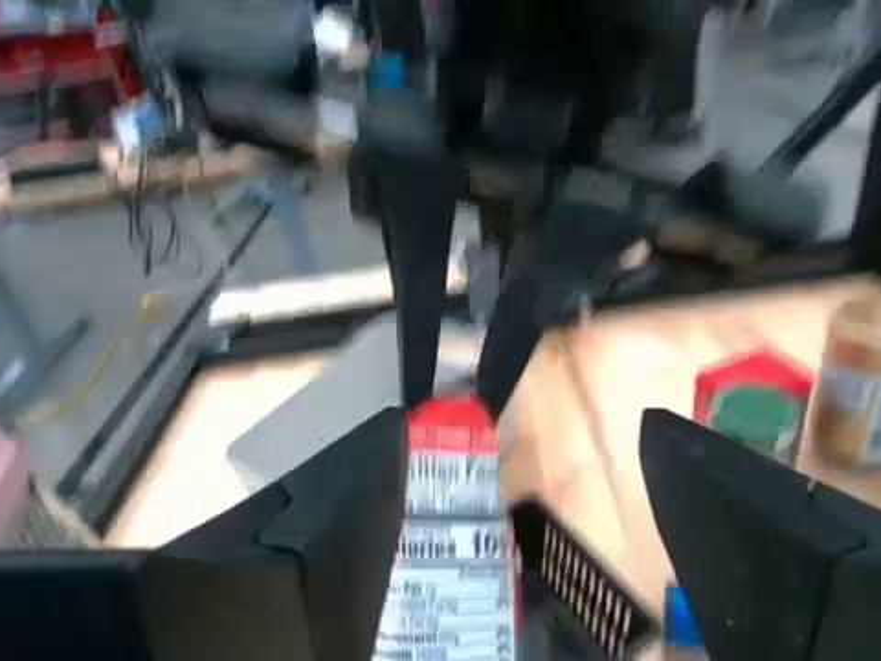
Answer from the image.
Could you tell me how far to the left or right the box at pixel (456,533) is from the fingers? Answer in centimeters. -> 1.4 to the left
